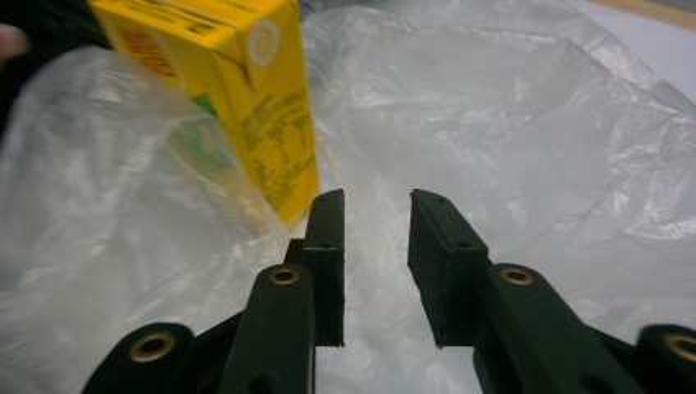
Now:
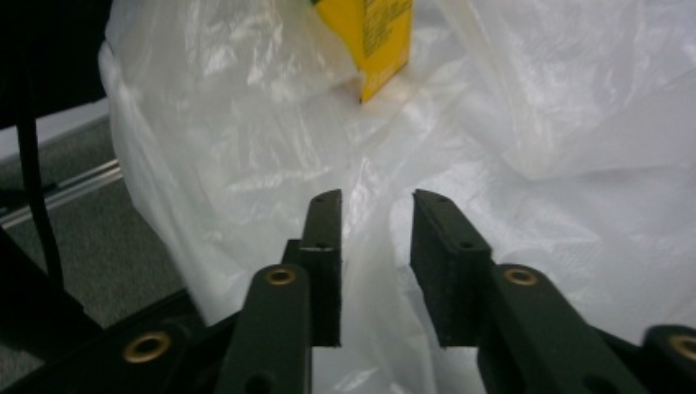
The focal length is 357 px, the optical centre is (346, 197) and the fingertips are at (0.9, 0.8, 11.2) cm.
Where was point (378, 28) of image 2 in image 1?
[281, 191]
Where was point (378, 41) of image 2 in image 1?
[283, 199]
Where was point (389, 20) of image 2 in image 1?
[293, 179]
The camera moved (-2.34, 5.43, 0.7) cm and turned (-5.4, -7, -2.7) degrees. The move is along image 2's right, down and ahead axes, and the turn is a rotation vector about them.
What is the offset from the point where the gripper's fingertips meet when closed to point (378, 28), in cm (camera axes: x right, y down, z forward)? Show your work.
Same point in image 1: (281, 191)
Lens distortion: small
Corrected for the turn = (281, 191) rotated by (5.4, 7, 2.7) degrees = (326, 155)
Parallax in y = 155 - 28 = 127 px
Pixels from centre = 155 - 197 = -42 px
Depth = (focal length * move down - pixels from centre * move ahead) / parallax = (357 * 5.43 - (-42) * 0.7) / 127 = (1938.51 - (-29.4)) / 127 = 1967.91 / 127 = 15.5 cm
Right of the camera = (x - centre x) * depth / focal length = (378 - 346) * 15.5 / 357 = 1.4 cm
Down from the camera = (y - centre y) * depth / focal length = (28 - 197) * 15.5 / 357 = -7.3 cm
From the fingertips = (right, down, depth) - fingertips = (1.4, -7.3, 15.5) - (0.9, 0.8, 11.2) = (0.5, -8.1, 4.3) cm
Is that point where the fingertips would close? no
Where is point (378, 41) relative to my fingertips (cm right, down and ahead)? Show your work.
Same point in image 1: (283, 199)
Lens distortion: small
Corrected for the turn = (283, 199) rotated by (5.4, 7, 2.7) degrees = (328, 164)
Parallax in y = 164 - 41 = 123 px
Pixels from centre = 164 - 197 = -33 px
Depth = (focal length * move down - pixels from centre * move ahead) / parallax = (357 * 5.43 - (-33) * 0.7) / 123 = (1938.51 - (-23.1)) / 123 = 1961.61 / 123 = 15.9 cm
Right of the camera = (x - centre x) * depth / focal length = (378 - 346) * 15.9 / 357 = 1.4 cm
Down from the camera = (y - centre y) * depth / focal length = (41 - 197) * 15.9 / 357 = -6.9 cm
From the fingertips = (right, down, depth) - fingertips = (1.4, -6.9, 15.9) - (0.9, 0.8, 11.2) = (0.5, -7.7, 4.7) cm
Is that point where the fingertips would close? no
